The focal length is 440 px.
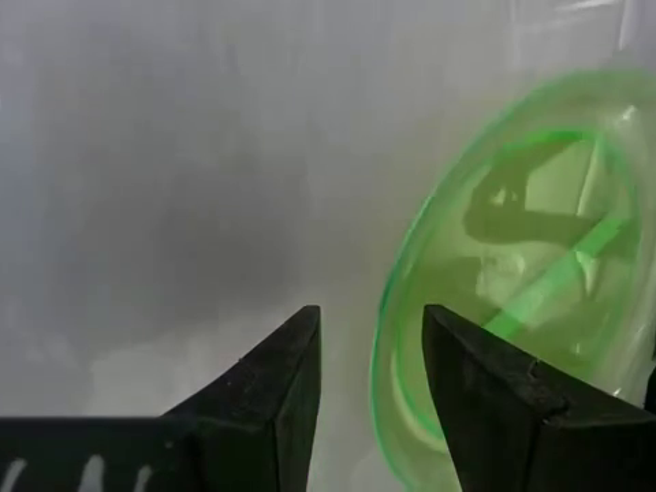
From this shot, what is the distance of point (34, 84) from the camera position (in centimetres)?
8.4

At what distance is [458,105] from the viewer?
0.134 m

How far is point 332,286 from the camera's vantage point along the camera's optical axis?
5.03 inches

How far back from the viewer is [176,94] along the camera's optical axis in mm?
96

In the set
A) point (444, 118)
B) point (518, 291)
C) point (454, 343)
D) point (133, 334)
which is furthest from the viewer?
point (518, 291)

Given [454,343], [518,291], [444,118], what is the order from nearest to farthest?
[454,343], [444,118], [518,291]

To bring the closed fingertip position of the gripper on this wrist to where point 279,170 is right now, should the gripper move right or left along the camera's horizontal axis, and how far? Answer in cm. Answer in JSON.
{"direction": "left", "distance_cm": 2.3}

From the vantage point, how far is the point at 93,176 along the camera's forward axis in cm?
9.3

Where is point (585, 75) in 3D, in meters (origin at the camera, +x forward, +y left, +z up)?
(0.154, -0.090, 0.060)

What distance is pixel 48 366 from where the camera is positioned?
98mm

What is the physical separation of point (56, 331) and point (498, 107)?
136 mm

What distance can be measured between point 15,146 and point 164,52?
35 mm

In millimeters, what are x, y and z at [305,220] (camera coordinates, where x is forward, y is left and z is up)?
(119, 6, 7)

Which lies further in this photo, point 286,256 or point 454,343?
point 286,256

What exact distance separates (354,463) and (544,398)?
0.107 m

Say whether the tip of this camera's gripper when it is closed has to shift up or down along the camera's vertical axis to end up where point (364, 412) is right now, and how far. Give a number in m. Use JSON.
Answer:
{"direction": "down", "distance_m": 0.035}

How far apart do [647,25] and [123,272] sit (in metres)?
0.200

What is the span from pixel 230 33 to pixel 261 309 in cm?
6.8

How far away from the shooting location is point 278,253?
0.117 metres

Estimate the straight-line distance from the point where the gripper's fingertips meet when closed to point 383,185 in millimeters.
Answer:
42

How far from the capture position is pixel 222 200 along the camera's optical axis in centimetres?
10.7

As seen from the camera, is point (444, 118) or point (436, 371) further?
point (444, 118)

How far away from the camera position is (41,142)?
87 millimetres

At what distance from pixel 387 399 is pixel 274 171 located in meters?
0.086

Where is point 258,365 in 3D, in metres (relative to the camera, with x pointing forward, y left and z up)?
(0.072, 0.011, -0.020)

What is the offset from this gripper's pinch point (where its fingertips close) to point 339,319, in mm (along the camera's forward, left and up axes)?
(23, 8, -2)
